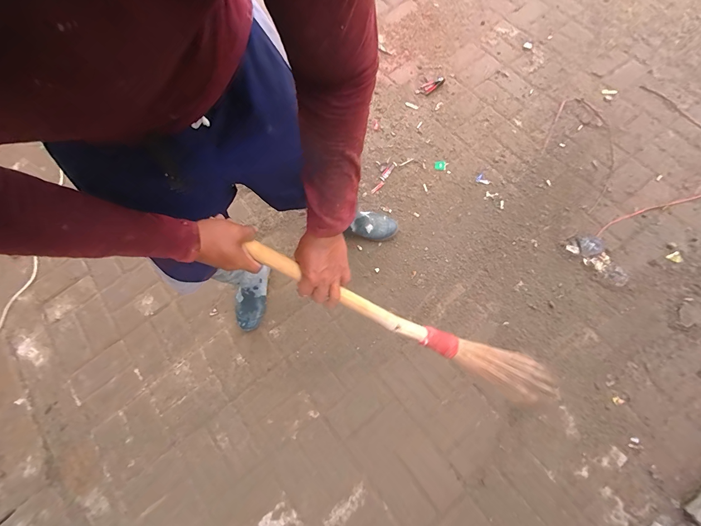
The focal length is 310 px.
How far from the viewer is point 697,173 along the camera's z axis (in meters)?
1.21

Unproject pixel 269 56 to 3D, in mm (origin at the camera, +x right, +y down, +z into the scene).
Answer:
(-136, -345, 523)

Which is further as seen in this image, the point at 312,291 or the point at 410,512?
the point at 410,512

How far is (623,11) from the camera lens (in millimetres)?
1480

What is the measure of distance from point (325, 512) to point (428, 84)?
5.465ft

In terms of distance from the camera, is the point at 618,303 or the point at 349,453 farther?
the point at 618,303

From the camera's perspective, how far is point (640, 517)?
2.911ft

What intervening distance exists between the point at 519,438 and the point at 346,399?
1.781 ft

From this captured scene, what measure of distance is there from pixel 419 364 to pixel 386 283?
0.29 meters

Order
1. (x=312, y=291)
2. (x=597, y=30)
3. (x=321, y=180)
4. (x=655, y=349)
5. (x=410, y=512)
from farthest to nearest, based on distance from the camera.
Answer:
1. (x=597, y=30)
2. (x=655, y=349)
3. (x=410, y=512)
4. (x=312, y=291)
5. (x=321, y=180)

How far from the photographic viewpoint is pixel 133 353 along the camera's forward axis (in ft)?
3.66

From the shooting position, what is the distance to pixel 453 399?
39.59 inches

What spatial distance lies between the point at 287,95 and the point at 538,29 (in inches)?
60.92

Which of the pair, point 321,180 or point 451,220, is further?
point 451,220

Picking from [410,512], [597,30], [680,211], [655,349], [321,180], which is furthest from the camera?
[597,30]

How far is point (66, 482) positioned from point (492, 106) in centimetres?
208.6

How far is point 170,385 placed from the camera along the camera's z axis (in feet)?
3.48

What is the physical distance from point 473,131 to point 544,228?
490 millimetres

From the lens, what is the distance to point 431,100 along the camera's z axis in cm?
137.1

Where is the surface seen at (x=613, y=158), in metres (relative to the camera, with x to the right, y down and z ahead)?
(1.040, -0.413, 1.234)

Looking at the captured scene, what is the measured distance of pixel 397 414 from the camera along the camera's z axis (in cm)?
99.3

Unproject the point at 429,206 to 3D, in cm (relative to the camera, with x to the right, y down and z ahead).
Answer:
(30.5, -21.7, 119.9)

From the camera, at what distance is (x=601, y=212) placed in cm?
117.2
